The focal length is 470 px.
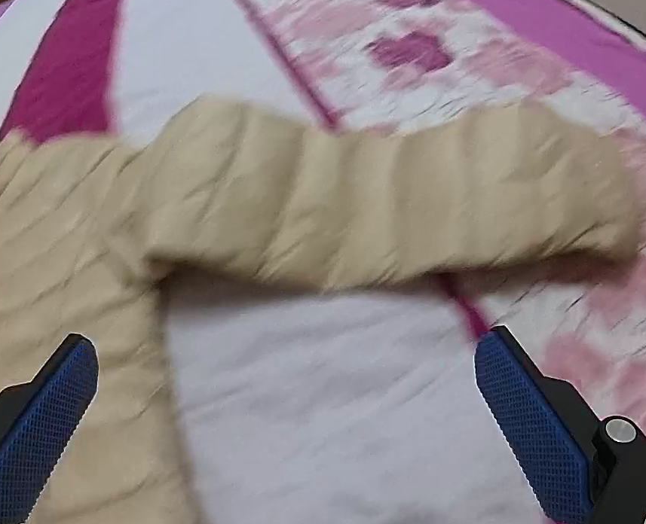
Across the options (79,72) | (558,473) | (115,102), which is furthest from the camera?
(79,72)

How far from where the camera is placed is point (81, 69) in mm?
570

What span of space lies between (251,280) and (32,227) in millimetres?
223

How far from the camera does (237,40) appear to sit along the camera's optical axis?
533 millimetres

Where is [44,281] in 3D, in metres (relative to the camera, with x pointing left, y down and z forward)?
(0.221, 0.021, 0.318)

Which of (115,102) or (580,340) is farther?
(115,102)

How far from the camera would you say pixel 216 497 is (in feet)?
0.746

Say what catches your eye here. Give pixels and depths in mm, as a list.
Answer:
- bed (353, 443): 238 mm

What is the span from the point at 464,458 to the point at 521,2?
0.572m

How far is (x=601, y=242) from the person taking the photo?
0.252m

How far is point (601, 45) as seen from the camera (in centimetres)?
42.5

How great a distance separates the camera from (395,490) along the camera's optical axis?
21.7 cm

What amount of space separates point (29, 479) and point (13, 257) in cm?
35.0

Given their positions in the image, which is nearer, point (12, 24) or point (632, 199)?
point (632, 199)

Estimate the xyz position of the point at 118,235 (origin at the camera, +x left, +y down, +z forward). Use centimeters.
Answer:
(15.1, -1.8, 31.7)

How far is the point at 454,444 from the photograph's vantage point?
0.227 m

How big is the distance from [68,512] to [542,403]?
0.785 ft

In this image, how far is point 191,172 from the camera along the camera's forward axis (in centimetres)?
29.9
